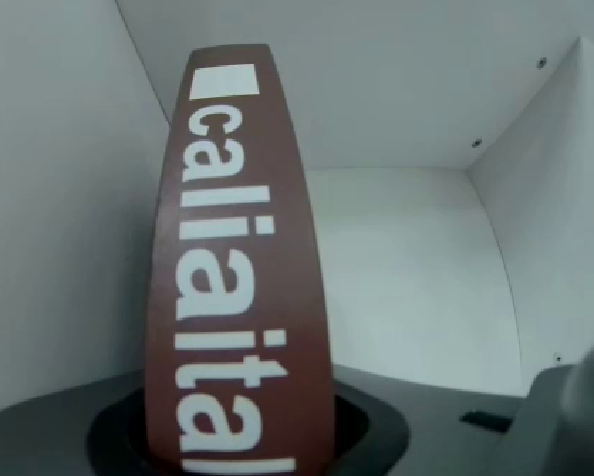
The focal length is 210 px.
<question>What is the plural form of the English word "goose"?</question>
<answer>The plural form of "goose" is "geese".</answer>
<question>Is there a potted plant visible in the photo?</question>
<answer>No, there is not.</answer>
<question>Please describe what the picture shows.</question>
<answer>A tall, dark reddish-brown object with large pale lettering and a pale rectangle near its top stands in front of plain white panels, with dark grey parts along the lower edge.</answer>
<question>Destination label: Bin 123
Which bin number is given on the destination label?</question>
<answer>The destination label gives bin number 123.</answer>
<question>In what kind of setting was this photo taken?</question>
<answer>The setting is a plain, white-panelled space resembling a compartment.</answer>
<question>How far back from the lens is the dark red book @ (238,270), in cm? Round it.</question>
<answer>6</answer>
